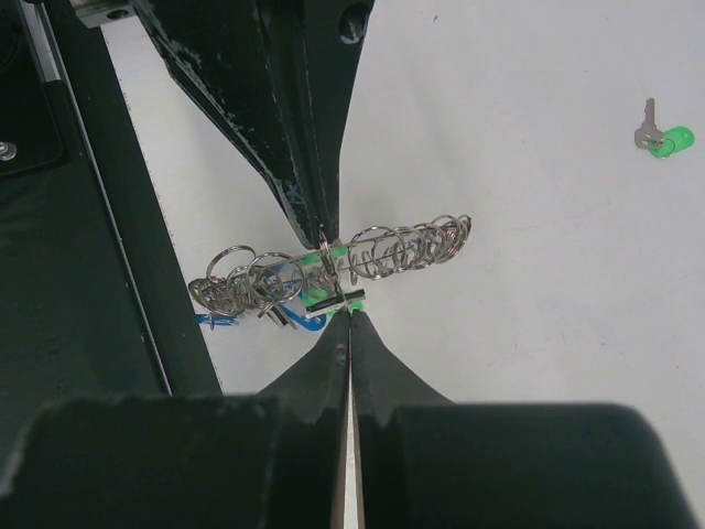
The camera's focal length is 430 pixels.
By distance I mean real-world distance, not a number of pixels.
Operator: Quick check: how far is the spot at (145, 325) from the spot at (587, 281)? Reply in plain English.
Robot: 35.6 centimetres or so.
Operator: What's the spatial distance between the spot at (290, 39) and the spot at (21, 267)? Reply in plain English.
Robot: 29.8 centimetres or so.
Operator: Please compare the spot at (290, 39) and the spot at (587, 281) and say which is nearer to the camera. Reply in plain English.
Robot: The spot at (290, 39) is closer to the camera.
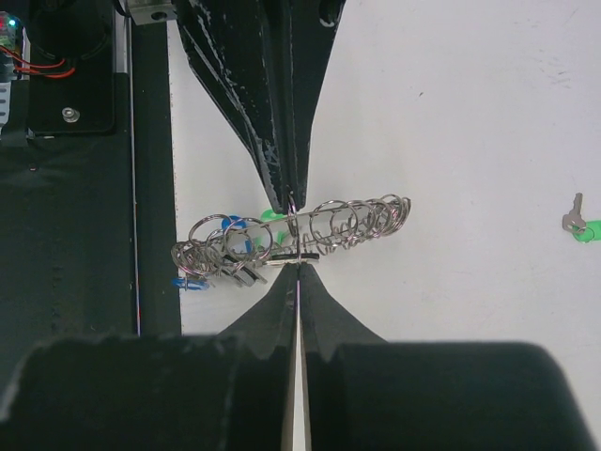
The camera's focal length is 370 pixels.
Operator: Quick check: how far is the spot at (5, 195) from the spot at (414, 156)? Reply in plain English.
Robot: 38.4 centimetres or so.
Operator: What's the spatial distance between the spot at (540, 256) and the spot at (59, 114)? Reply in plain English.
Robot: 49.8 centimetres or so.
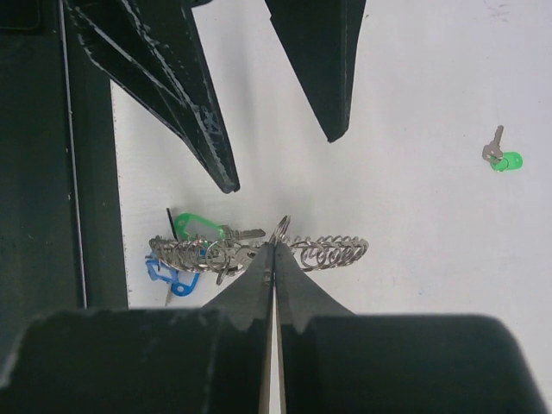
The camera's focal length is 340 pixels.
Operator: Quick check: how far is the spot at (126, 74) from the spot at (15, 215)? Reply in plain English.
Robot: 21.8 centimetres or so.
Operator: What's the spatial distance between the spot at (14, 159) and the spot at (222, 57)? Reply in plain English.
Robot: 20.4 centimetres or so.
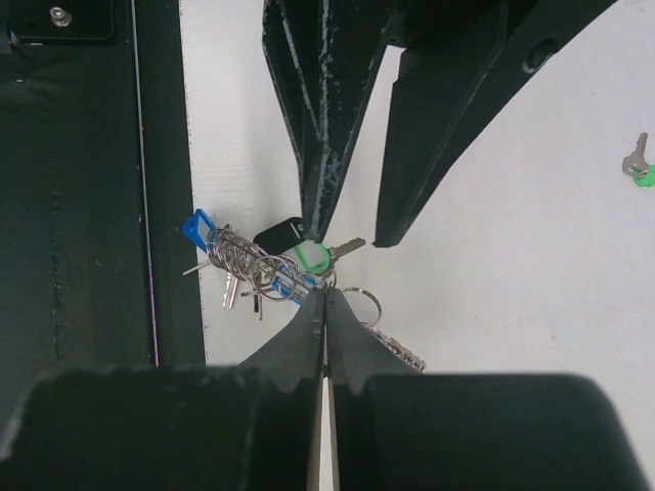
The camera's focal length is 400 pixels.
Operator: Quick check: how far is the spot at (509, 356) from the spot at (251, 234)? Reply in plain English.
Robot: 24.4 centimetres or so.
Operator: What's the spatial distance between the spot at (217, 287) and the spot at (28, 347)? Reply in plain English.
Robot: 13.3 centimetres or so.
